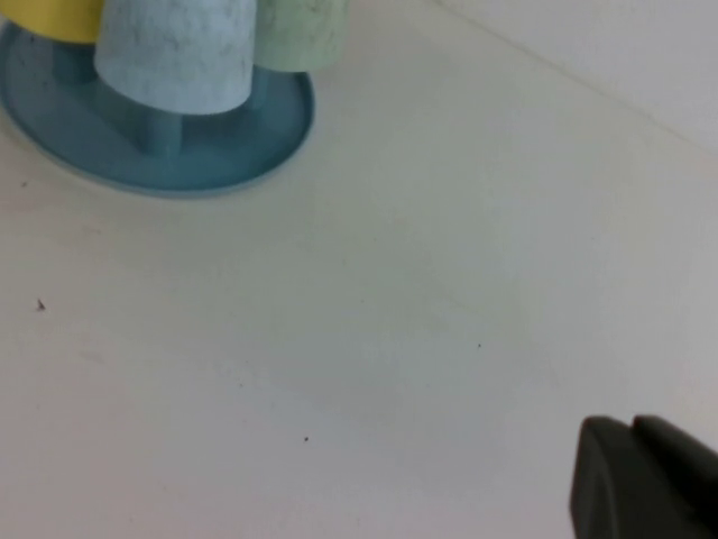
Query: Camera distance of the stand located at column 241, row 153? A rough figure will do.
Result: I'd estimate 414 millimeters.
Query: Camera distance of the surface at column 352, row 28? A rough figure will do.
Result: I'd estimate 525 millimeters.
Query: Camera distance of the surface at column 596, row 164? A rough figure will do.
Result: I'd estimate 521 millimeters.
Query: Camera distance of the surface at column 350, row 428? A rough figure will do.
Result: I'd estimate 336 millimeters.
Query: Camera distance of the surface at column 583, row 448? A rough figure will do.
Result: I'd estimate 114 millimeters.
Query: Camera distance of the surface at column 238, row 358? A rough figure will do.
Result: I'd estimate 339 millimeters.
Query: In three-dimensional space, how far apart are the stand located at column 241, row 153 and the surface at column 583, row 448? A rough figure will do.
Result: That's roughly 336 millimeters.
